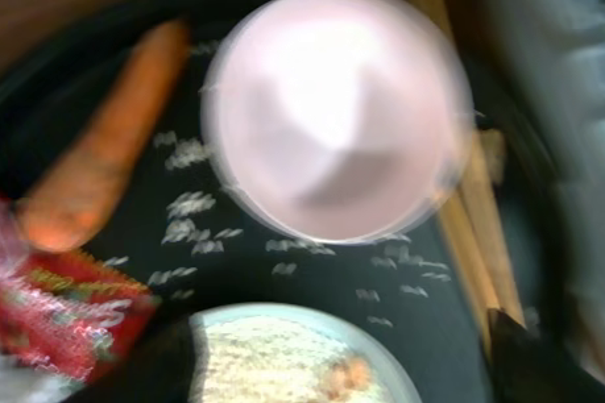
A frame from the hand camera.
If the robot shifts sideways to the camera's right, does it go away from or toward the red crinkled wrapper?
away from

A card covers exactly one half of the image, right or left. Which half must it be if the red crinkled wrapper is showing?
right

